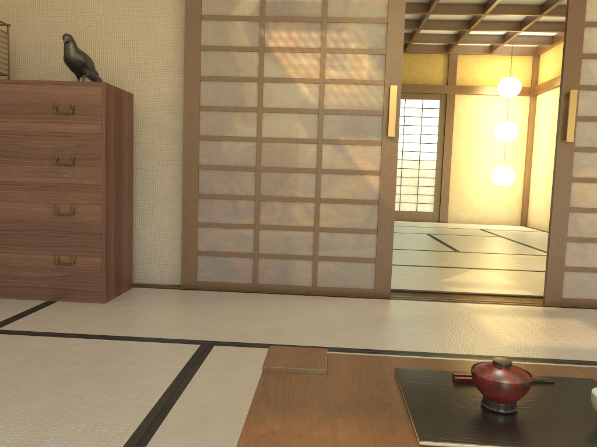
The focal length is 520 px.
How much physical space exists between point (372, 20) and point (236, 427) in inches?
97.2

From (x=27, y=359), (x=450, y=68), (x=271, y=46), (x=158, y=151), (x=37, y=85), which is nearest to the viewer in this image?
(x=27, y=359)

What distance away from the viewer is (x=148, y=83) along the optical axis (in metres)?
3.29

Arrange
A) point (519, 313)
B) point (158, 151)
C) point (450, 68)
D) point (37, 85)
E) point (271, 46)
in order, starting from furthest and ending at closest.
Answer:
point (450, 68) → point (158, 151) → point (271, 46) → point (519, 313) → point (37, 85)

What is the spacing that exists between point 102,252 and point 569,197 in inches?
107

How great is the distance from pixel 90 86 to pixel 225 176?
919 millimetres

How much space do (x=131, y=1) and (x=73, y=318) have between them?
200 centimetres

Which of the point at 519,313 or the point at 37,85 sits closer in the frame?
the point at 37,85

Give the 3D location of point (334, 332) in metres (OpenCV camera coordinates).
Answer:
(0.17, 0.52, 2.45)

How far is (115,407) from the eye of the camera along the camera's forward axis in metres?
1.60

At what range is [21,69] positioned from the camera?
3.33 meters

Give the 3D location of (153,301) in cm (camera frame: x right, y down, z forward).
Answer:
(-82, 44, 290)

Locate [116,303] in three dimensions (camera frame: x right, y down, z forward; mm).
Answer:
(-997, 440, 2839)

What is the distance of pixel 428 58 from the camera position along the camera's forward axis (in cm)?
887

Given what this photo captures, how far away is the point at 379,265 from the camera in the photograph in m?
3.20

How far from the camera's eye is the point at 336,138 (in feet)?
10.3

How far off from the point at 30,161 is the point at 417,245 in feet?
13.6

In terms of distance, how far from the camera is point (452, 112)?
8.88 m

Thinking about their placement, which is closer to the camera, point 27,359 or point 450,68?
point 27,359

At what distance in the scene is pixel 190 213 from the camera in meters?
3.24

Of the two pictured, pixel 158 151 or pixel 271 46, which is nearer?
pixel 271 46

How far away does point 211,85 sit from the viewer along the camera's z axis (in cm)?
317

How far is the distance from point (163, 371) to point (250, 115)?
1.76m
